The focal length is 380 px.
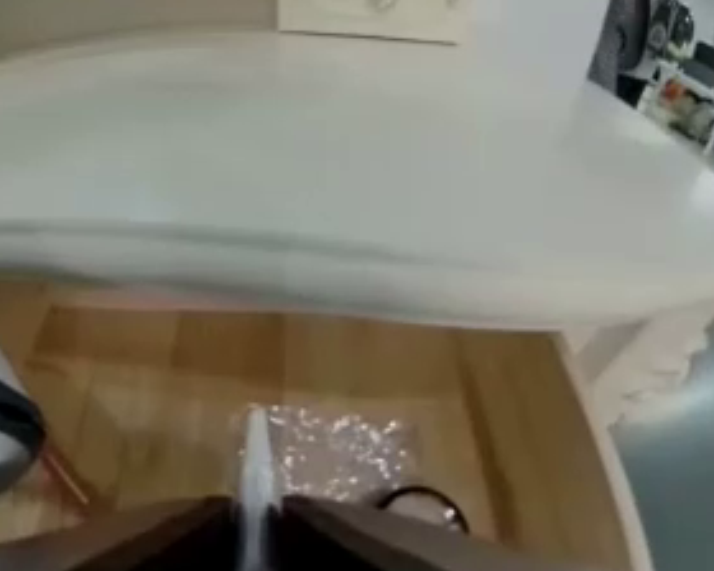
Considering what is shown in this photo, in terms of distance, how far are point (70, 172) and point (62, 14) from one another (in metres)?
0.40

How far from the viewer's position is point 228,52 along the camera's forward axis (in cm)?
25.4

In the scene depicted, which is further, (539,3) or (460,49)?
(539,3)

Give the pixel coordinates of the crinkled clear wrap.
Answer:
[342,442]

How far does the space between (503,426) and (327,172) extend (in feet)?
0.55

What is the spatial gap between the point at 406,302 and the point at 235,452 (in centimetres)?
13.5

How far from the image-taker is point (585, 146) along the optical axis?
0.664ft

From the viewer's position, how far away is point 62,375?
0.626ft

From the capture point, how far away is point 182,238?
10.2 centimetres

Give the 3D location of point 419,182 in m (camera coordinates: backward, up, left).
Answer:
(-0.138, 0.037, -0.023)

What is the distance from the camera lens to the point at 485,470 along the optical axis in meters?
0.21

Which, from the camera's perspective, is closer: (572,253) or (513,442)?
(572,253)

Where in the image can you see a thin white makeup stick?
(253, 442)

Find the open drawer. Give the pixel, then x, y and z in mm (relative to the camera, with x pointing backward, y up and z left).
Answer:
(108,350), at (-211, -42, 158)

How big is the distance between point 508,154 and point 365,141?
66mm

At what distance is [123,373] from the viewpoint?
204 mm

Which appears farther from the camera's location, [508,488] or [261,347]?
[261,347]

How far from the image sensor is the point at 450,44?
34.0 cm

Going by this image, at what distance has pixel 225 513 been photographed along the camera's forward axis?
9.4 centimetres

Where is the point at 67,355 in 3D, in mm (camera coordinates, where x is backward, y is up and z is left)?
(-201, -45, 184)

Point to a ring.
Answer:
(429, 513)
